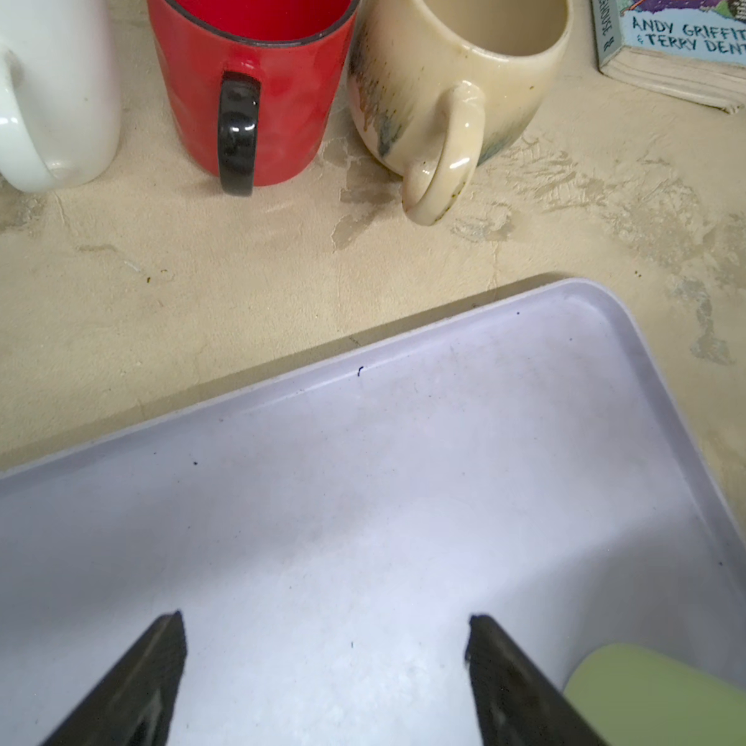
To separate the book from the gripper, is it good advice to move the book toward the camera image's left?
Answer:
no
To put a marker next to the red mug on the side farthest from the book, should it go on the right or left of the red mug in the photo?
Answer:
left
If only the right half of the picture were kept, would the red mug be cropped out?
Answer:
yes
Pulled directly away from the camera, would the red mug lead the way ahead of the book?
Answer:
no
